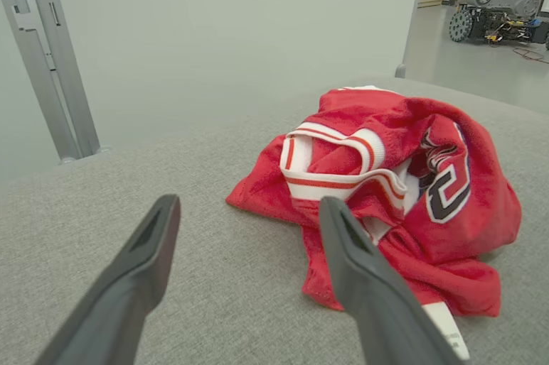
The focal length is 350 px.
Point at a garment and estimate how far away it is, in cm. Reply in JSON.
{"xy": [388, 151], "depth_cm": 20.2}
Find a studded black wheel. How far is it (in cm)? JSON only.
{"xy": [461, 21], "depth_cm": 225.6}
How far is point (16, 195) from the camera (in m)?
0.327
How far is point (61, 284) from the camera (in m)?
0.228
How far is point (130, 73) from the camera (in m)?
0.667
